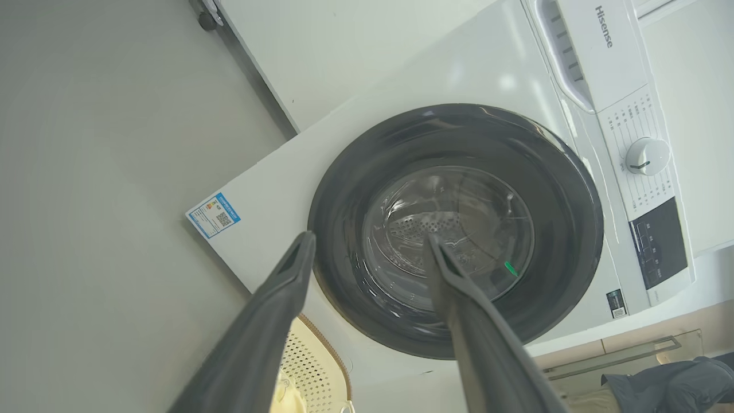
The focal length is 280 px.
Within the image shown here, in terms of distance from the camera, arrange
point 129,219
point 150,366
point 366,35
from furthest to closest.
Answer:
point 366,35
point 129,219
point 150,366

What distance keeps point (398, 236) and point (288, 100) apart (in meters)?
0.65

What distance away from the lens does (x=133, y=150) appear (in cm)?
61.7

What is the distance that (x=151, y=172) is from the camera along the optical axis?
2.070ft

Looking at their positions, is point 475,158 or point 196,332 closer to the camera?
point 475,158

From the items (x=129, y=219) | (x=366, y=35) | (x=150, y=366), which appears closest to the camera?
(x=150, y=366)

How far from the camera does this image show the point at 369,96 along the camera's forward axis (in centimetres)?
42.6

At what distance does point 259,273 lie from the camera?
0.57 meters

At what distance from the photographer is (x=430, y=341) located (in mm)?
554

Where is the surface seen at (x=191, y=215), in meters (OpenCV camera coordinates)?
(-0.337, 0.031, 0.545)

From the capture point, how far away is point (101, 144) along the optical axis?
560 mm

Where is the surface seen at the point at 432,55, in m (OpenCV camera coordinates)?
(0.095, -0.204, 0.398)

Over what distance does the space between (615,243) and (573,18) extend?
366mm

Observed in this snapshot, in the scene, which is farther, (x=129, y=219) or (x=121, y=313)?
(x=129, y=219)

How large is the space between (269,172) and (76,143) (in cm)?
38.9

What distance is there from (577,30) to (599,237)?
30.2 cm

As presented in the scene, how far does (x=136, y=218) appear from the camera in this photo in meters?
0.55

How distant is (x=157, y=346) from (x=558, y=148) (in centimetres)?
72.1

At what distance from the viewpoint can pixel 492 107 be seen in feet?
1.35

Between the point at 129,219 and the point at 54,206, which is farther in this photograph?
the point at 129,219

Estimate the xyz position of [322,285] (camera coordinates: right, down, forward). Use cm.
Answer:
(-7.9, 15.8, 52.1)

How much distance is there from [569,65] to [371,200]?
358 millimetres

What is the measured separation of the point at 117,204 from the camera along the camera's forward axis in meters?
0.53
